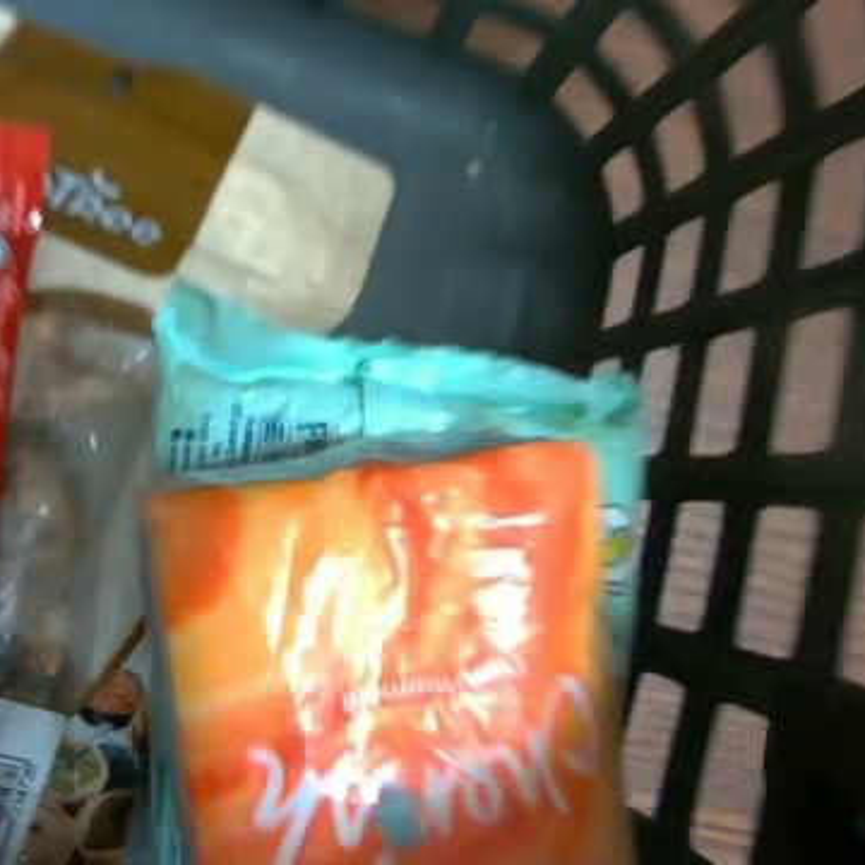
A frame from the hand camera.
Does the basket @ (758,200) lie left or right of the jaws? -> right
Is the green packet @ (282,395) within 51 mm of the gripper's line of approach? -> yes
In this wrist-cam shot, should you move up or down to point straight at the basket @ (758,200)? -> up
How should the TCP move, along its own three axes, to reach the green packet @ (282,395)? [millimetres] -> 8 left / 31 up / 25 forward
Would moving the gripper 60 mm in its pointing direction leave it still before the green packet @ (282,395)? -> no
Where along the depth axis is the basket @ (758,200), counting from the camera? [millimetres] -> 166
